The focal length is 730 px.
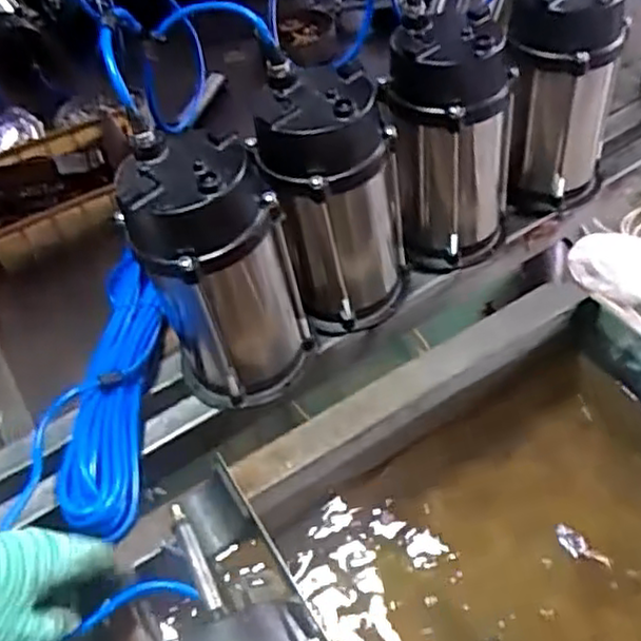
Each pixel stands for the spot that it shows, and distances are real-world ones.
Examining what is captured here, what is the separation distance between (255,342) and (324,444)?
0.13 metres

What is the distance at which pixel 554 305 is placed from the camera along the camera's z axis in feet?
2.51

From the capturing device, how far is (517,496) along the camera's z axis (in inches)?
32.83

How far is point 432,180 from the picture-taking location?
75.9cm

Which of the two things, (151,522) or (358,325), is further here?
(358,325)

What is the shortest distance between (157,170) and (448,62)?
0.908 feet

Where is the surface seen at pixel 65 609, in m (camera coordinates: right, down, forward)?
(-0.186, 0.211, 0.550)

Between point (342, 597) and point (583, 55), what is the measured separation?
0.57m

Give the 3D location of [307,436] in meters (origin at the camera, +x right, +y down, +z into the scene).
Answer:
(-0.012, 0.110, 0.698)

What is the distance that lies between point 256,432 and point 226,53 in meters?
0.68

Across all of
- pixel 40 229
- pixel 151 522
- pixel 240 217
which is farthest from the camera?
pixel 40 229

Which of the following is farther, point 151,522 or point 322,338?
point 322,338

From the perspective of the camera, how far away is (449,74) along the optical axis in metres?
0.64

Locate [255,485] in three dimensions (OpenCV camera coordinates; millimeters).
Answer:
(-60, 152, 684)

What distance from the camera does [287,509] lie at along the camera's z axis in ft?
2.34

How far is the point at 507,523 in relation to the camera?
32.54 inches

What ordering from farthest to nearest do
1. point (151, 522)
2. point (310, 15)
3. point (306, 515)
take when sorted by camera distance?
point (310, 15) > point (306, 515) > point (151, 522)

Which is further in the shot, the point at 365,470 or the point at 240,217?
the point at 365,470

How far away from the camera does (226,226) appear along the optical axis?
0.57 m

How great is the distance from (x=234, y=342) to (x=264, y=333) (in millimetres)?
31

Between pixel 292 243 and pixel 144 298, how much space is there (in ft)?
0.61

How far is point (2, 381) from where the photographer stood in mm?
808

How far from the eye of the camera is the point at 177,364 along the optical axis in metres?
0.80
